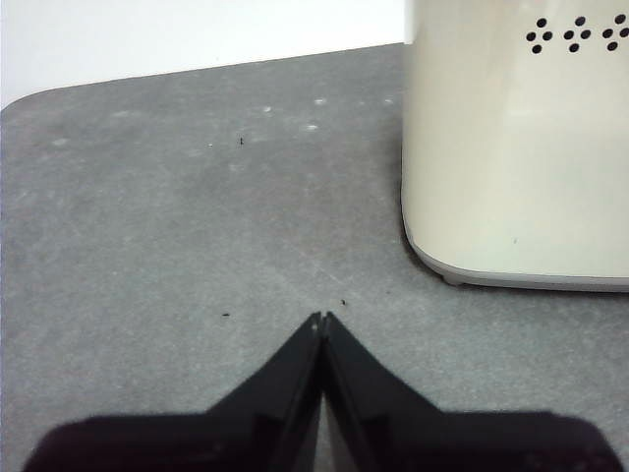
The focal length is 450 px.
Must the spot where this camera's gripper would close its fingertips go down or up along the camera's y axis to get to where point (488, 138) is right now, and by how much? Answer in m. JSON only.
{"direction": "up", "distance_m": 0.073}

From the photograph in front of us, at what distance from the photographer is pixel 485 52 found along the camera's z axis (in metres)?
0.178

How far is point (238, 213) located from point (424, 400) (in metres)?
0.292

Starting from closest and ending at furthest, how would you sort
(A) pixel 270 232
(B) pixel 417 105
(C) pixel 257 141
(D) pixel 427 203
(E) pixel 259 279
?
(B) pixel 417 105
(D) pixel 427 203
(E) pixel 259 279
(A) pixel 270 232
(C) pixel 257 141

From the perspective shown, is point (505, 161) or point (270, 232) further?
point (270, 232)

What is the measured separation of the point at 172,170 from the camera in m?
0.427

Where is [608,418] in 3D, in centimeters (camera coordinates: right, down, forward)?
(12.6, 8.0, 19.6)

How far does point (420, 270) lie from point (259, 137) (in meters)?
0.257

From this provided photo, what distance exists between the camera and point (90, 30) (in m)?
0.627

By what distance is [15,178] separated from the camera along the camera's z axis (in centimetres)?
44.9

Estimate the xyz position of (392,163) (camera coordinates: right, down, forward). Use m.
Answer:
(0.063, -0.065, 0.393)

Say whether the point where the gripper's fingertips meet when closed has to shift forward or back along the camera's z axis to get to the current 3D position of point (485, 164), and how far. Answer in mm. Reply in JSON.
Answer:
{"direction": "forward", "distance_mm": 83}

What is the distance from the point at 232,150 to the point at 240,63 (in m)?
0.296

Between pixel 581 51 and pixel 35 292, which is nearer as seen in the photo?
pixel 581 51

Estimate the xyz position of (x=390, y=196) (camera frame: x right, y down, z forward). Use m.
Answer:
(0.055, -0.032, 0.354)

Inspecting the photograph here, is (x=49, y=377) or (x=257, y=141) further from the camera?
(x=257, y=141)

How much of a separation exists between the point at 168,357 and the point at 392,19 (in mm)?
609

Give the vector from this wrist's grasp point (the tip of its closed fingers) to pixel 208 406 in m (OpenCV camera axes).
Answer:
(-0.057, 0.055, 0.101)

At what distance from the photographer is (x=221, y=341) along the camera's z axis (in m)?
0.256

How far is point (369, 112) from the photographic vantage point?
487 mm

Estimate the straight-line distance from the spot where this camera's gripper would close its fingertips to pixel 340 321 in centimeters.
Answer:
13.7

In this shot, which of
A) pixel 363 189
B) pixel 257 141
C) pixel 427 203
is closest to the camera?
pixel 427 203

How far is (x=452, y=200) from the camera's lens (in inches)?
8.96

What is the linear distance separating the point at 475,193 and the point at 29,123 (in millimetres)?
580

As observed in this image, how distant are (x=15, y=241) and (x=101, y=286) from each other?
115 mm

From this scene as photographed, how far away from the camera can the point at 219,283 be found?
29.4 cm

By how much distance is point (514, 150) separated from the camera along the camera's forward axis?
19.7cm
